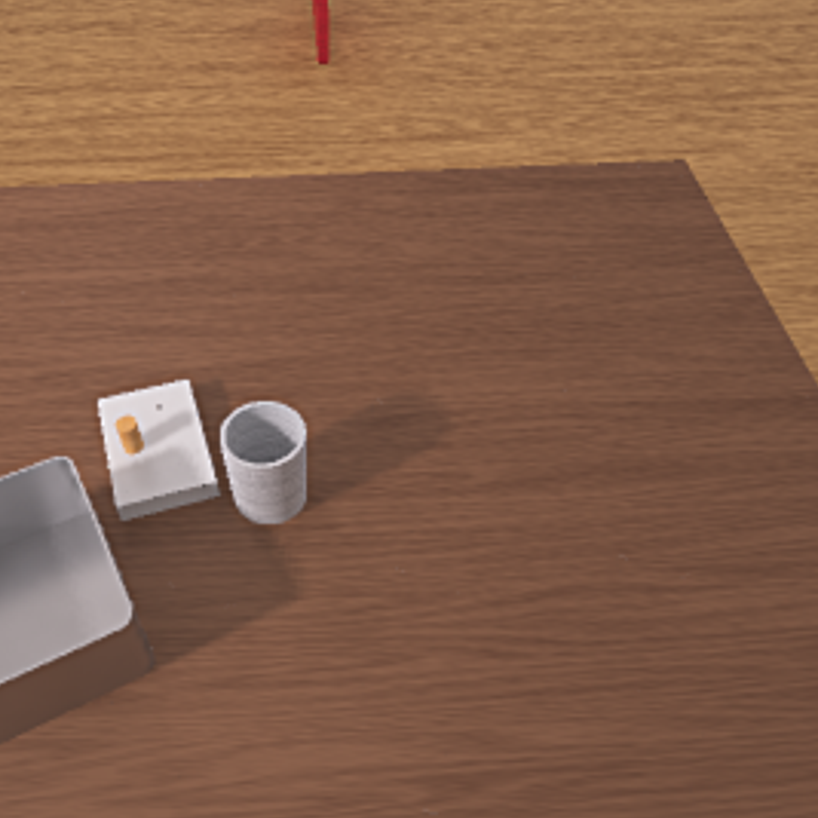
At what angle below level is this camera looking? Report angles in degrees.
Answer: Approximately 49 deg
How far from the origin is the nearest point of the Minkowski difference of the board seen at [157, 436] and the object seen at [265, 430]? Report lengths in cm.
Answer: Approximately 1.0 cm
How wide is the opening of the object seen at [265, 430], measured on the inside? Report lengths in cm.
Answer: Approximately 5.1 cm
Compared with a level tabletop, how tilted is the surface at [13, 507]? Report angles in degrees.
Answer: Approximately 90 deg
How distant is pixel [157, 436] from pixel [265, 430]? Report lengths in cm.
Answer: Approximately 8.8 cm
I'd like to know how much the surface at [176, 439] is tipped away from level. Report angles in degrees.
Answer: Approximately 0 deg
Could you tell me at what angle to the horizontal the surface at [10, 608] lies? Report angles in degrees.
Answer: Approximately 0 deg
